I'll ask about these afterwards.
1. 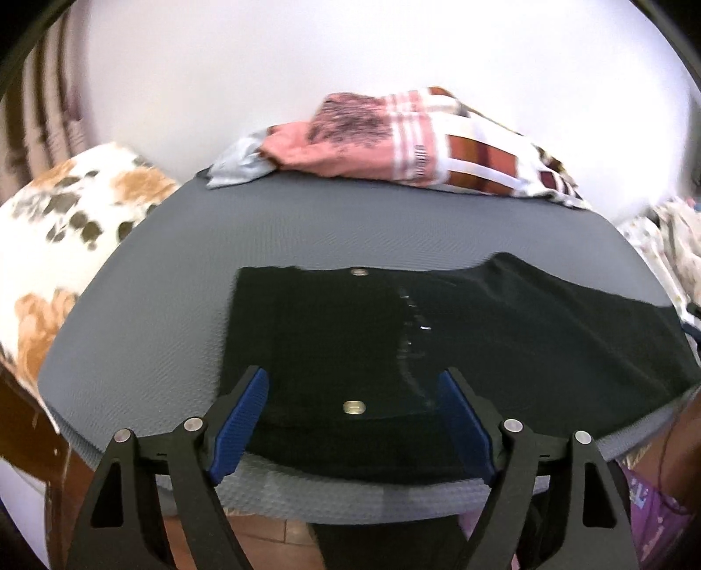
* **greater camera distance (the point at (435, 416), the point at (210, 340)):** The point at (210, 340).
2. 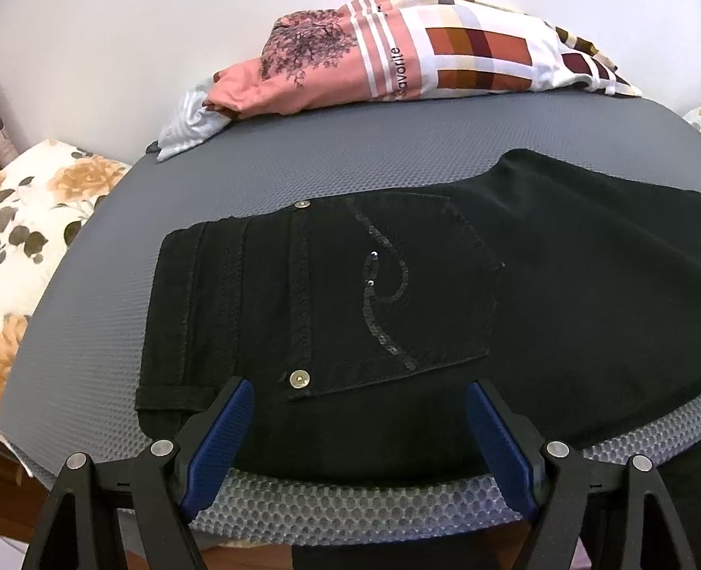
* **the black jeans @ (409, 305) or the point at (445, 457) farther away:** The black jeans @ (409, 305).
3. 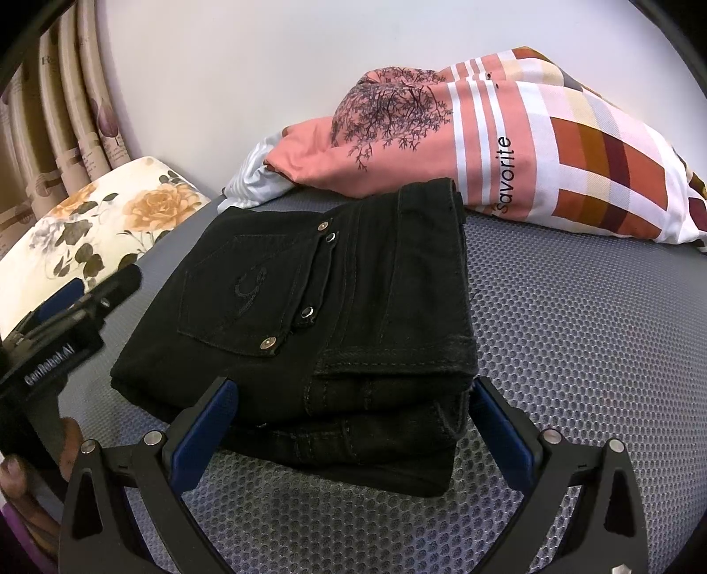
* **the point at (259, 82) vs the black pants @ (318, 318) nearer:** The black pants @ (318, 318).
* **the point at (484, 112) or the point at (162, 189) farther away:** The point at (162, 189).
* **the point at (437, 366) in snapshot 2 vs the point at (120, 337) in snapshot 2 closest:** The point at (437, 366) in snapshot 2.
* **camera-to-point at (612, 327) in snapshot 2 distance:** 14 centimeters.
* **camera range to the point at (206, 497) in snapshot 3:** 10 centimeters.
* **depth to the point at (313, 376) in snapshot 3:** 10 centimeters.
